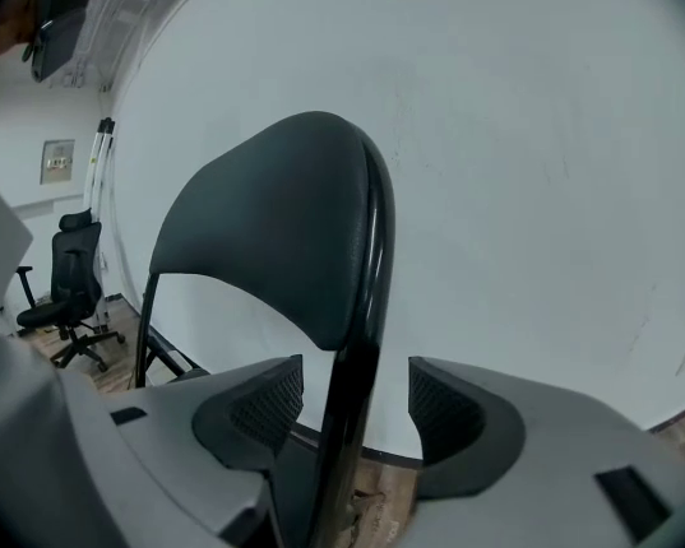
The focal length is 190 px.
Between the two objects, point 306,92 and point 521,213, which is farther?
point 306,92

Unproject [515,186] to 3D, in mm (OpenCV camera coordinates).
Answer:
(199, -97, 161)

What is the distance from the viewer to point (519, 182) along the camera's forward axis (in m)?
0.158

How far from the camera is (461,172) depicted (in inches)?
7.21

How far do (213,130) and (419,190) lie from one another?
1.472ft

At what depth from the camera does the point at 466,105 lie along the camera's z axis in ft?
0.526

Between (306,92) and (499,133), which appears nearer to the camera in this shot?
(499,133)

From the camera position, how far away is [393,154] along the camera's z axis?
0.673ft

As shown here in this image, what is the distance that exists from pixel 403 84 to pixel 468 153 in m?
0.129

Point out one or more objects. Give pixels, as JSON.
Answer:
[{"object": "backrest", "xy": [276, 233]}, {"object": "black frame tube", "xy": [359, 356]}, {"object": "office chair", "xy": [66, 284]}]

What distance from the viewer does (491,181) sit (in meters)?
0.172

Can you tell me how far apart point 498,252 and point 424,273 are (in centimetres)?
9.0

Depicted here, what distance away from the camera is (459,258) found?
19.8 centimetres

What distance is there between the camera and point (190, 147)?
1.150 ft

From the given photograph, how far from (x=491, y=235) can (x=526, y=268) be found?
0.058 m

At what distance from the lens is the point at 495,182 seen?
170 mm

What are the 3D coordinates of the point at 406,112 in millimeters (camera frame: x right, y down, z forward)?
(81, -204, 190)
